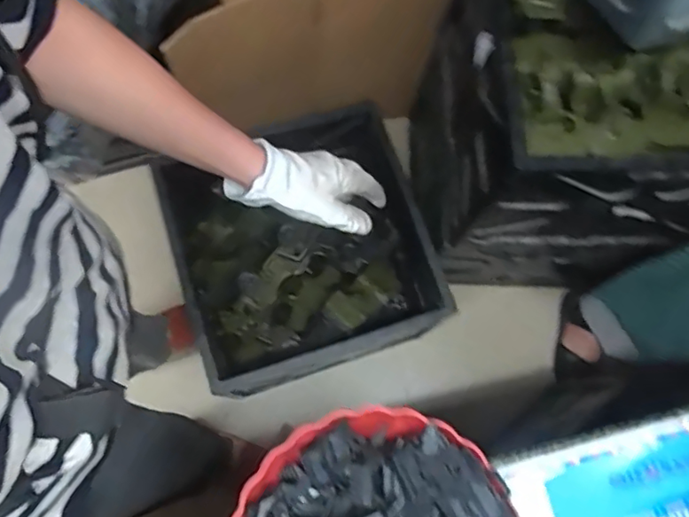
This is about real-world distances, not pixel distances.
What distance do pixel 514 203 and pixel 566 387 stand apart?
0.538m

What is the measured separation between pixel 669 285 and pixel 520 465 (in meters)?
0.469

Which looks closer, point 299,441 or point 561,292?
point 299,441

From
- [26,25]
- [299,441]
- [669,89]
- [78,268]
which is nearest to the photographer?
[26,25]

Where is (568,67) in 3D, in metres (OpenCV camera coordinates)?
(0.287, -0.244, 0.721)

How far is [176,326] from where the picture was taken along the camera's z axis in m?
1.145

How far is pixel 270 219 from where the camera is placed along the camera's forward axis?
1127 millimetres

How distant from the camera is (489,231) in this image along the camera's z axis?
93.0 cm

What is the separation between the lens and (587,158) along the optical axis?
2.194 ft

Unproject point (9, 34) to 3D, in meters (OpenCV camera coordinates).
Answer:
(-0.210, -0.141, 0.353)

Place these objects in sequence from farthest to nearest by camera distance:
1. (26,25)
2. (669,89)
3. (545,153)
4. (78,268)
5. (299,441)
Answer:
1. (669,89)
2. (545,153)
3. (299,441)
4. (78,268)
5. (26,25)

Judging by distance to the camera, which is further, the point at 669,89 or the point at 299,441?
the point at 669,89

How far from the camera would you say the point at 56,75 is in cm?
40.2

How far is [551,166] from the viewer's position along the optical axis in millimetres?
670

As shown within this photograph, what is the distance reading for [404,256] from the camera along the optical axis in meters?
1.122

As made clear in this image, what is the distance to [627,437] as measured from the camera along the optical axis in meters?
0.541

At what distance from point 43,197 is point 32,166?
2.1cm

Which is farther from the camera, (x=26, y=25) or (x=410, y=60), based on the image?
(x=410, y=60)

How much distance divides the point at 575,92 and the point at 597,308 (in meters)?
0.459

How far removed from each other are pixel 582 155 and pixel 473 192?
0.223 metres

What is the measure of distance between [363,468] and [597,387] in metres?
0.783

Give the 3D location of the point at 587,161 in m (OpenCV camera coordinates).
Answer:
(0.287, -0.114, 0.667)

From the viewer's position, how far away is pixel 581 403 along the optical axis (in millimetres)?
1085
